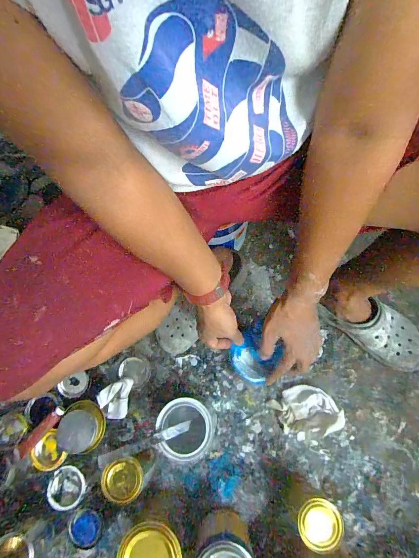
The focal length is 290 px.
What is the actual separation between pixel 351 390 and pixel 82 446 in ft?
1.883

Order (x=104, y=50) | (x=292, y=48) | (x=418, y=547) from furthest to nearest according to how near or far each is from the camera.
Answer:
(x=418, y=547) → (x=292, y=48) → (x=104, y=50)

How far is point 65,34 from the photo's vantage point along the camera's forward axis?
0.185m

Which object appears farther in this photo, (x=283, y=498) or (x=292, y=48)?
(x=283, y=498)

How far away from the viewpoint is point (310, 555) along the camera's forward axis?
0.539 metres

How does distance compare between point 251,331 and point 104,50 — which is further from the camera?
point 251,331

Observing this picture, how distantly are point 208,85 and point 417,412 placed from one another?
0.754 meters

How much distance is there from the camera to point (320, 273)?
394 millimetres

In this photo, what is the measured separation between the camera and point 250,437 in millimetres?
631

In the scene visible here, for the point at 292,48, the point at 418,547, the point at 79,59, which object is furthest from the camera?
the point at 418,547

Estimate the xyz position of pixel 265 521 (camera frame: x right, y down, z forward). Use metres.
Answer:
(0.112, 0.484, 0.579)

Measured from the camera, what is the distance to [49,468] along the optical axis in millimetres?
563

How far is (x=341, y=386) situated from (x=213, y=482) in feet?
1.139

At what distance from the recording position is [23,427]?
1.933 feet

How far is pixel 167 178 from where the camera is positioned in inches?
13.81

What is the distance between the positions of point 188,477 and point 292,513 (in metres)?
0.219

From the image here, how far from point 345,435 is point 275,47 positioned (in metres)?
0.701

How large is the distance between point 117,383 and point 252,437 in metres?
0.312

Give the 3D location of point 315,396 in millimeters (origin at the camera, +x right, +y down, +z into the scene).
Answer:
(227, 251, 619)

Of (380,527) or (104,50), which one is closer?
(104,50)

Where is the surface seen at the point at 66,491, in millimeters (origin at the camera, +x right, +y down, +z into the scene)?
(-277, 413, 563)

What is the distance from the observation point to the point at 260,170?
1.080ft

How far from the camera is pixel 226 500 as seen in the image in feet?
1.942
